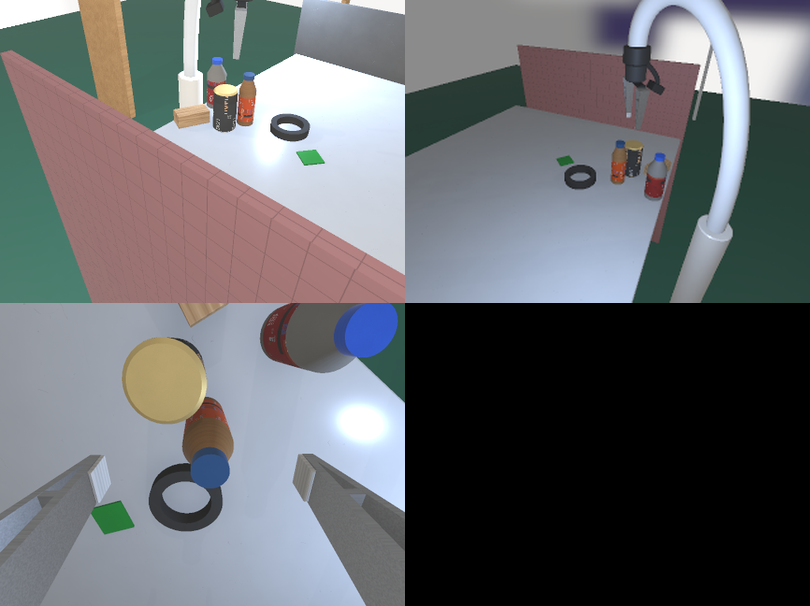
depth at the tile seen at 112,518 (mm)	387
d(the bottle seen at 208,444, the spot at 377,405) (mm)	265
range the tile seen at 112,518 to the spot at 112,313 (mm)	291
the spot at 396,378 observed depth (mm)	1161
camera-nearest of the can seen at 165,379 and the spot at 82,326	can seen at 165,379
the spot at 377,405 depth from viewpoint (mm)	317
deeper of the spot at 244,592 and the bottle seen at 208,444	spot at 244,592
